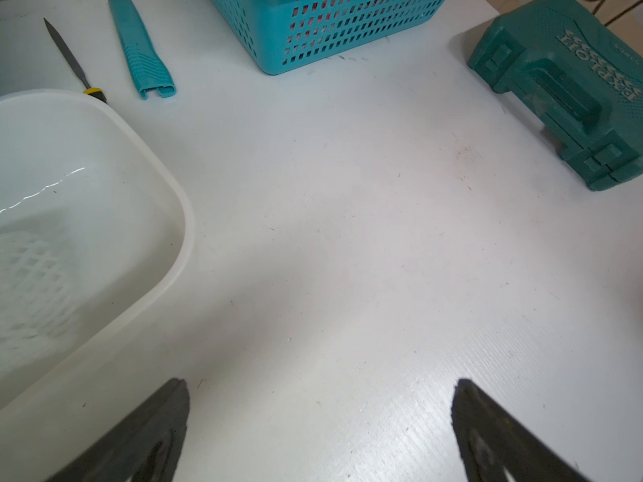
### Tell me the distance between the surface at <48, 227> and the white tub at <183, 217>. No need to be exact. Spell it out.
One hundred twenty-four millimetres.

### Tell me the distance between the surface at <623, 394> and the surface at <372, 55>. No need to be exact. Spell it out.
Four hundred twenty-nine millimetres.

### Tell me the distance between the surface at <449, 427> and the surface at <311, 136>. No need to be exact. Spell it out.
Two hundred seventy-five millimetres.

